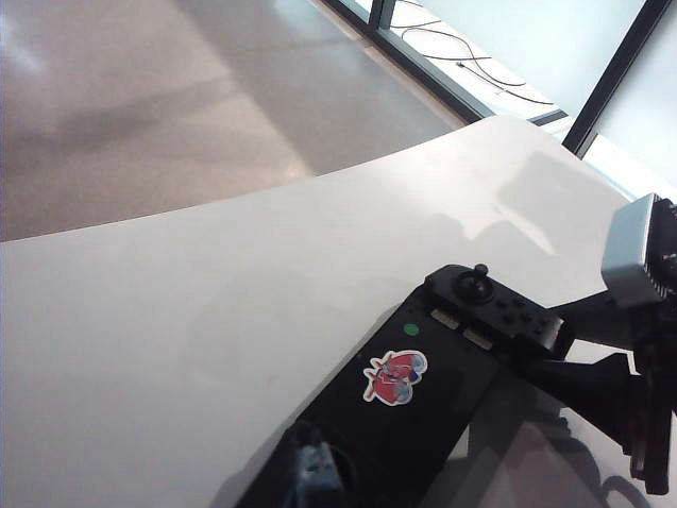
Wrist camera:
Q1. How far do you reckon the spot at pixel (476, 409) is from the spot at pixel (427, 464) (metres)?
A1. 0.050m

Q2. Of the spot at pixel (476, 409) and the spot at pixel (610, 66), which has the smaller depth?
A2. The spot at pixel (476, 409)

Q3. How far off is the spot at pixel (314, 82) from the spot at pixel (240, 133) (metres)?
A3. 0.454m

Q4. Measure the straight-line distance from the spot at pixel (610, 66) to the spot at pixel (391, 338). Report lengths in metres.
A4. 1.376m

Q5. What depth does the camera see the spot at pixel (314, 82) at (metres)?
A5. 1.894m

